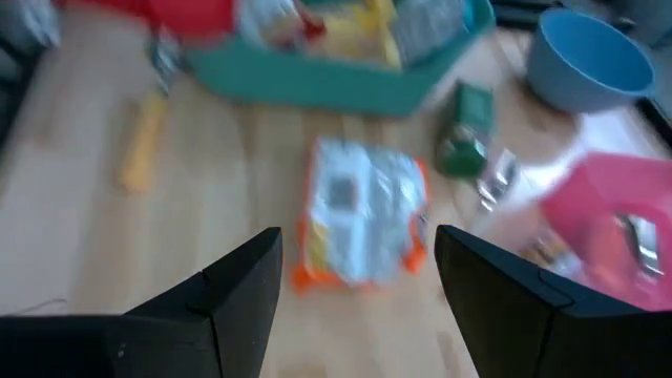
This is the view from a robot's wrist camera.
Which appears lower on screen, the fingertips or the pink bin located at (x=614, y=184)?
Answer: The fingertips.
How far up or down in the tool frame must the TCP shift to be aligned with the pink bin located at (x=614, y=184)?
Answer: Down: 6.5cm.
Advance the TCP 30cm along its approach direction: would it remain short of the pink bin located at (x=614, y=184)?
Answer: No.
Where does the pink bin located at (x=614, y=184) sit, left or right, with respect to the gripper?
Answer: Right.
